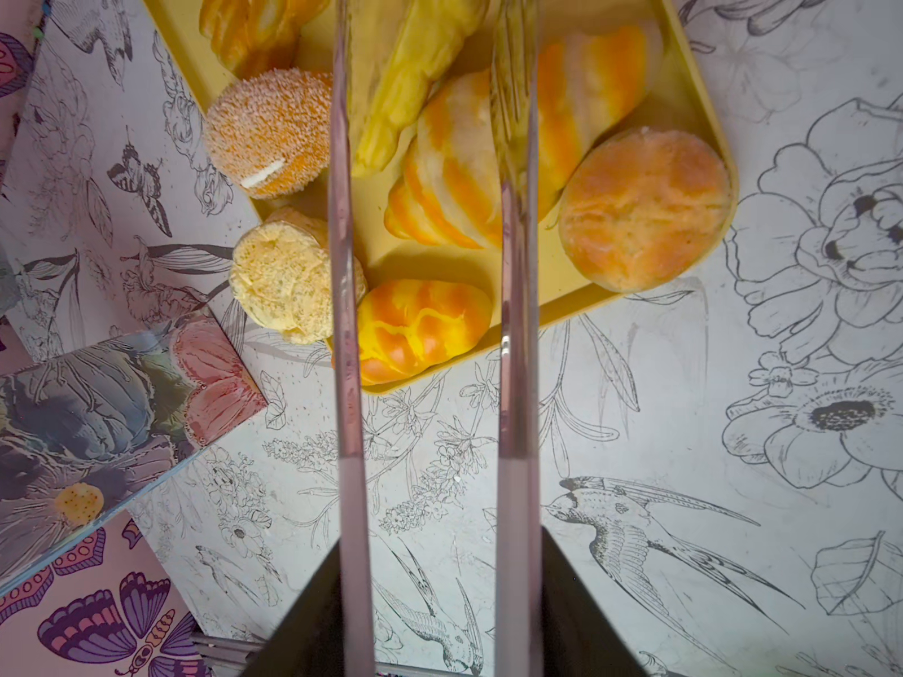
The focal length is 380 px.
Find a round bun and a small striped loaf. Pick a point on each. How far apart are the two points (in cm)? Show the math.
Round bun: at (645, 203), depth ≈ 15.6 cm
Small striped loaf: at (423, 320), depth ≈ 23.0 cm
Offset in the image plane ≈ 10.5 cm
Depth offset = 23.0 − 15.6 = 7.4 cm
Straight-line distance = √(offset in the image plane² + depth offset²) = √(10.5² + 7.4²) = 12.8 cm
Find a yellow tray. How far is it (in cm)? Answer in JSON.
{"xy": [675, 106], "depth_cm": 17.0}
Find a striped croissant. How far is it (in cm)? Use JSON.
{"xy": [596, 71], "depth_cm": 15.8}
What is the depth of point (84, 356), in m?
0.291
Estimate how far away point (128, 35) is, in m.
0.310
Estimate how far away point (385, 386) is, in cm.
28.7
